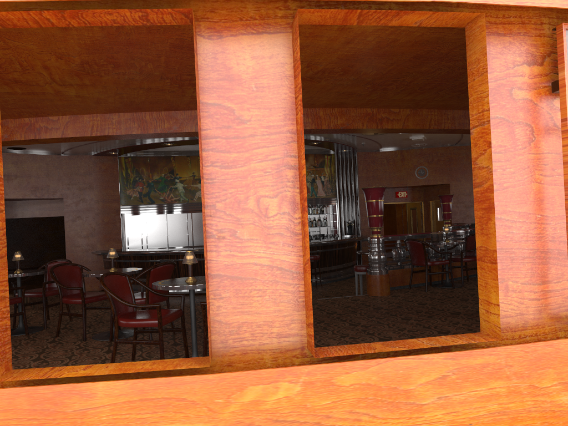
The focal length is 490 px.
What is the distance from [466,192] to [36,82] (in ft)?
43.5

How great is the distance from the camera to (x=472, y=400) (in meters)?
2.06

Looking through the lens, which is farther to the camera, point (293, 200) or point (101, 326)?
point (101, 326)

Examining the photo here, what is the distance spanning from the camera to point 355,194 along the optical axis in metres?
14.8

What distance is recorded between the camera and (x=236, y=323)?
2.14 meters

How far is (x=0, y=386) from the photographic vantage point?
6.77 ft

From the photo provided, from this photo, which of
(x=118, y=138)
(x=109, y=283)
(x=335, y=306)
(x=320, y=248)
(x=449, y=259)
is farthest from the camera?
(x=320, y=248)

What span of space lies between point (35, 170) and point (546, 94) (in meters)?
12.4

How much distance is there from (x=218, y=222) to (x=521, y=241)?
1451mm

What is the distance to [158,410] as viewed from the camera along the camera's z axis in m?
1.89

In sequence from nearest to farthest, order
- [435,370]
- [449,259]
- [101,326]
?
1. [435,370]
2. [101,326]
3. [449,259]

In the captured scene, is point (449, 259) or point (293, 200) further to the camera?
point (449, 259)

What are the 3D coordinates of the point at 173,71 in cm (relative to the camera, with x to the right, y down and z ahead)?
(-76, -102, 340)

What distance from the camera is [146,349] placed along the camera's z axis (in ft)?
15.7

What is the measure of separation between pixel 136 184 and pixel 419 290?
870cm

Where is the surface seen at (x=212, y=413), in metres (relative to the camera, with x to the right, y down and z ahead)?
(-0.28, 0.75, 1.91)

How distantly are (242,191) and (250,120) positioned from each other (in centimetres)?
31

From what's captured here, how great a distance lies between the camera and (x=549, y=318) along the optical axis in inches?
94.2

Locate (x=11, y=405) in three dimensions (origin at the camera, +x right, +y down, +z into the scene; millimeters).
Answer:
(-1030, 700, 1857)

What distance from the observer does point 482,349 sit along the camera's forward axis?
6.81 ft

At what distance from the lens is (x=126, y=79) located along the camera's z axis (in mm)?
3521

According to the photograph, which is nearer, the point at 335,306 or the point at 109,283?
the point at 109,283

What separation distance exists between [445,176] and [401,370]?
531 inches
